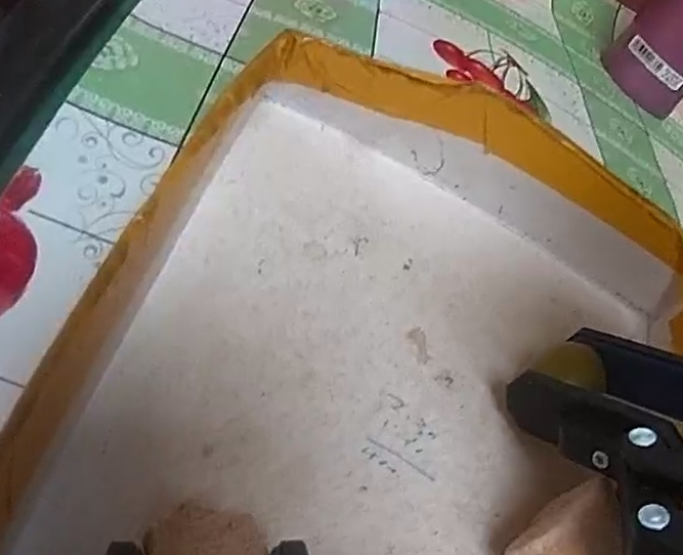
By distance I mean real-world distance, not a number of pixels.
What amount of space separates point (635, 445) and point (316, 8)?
236 millimetres

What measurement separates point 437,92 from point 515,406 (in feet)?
0.334

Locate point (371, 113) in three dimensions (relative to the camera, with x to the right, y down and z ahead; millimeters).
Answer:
(12, -57, 213)

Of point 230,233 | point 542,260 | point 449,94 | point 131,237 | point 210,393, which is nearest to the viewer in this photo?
point 131,237

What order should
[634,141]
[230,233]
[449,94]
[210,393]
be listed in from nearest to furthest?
[210,393] → [230,233] → [449,94] → [634,141]

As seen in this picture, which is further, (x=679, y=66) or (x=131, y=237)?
(x=679, y=66)

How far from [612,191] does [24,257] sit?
0.624 feet

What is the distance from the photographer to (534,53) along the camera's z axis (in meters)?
0.361

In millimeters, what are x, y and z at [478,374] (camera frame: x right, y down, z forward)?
(42, 28, 187)

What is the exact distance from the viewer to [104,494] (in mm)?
122

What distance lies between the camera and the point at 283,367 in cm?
16.0

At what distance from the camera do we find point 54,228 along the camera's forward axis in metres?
0.156

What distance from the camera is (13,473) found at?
0.313 ft

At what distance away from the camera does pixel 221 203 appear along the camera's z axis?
18.1 cm

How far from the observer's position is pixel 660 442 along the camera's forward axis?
13.1 centimetres

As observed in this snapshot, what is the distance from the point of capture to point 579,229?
22.4cm

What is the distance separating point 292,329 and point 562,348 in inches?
3.25

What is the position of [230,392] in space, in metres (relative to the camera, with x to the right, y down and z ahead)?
(-0.027, 0.028, 0.149)

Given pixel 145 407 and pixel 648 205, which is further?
pixel 648 205

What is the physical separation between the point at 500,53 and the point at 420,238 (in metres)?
0.184

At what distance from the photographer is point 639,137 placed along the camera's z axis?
36.5 cm

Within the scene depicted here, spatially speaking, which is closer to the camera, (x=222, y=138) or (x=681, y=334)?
(x=222, y=138)

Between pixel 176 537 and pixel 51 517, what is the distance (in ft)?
0.102
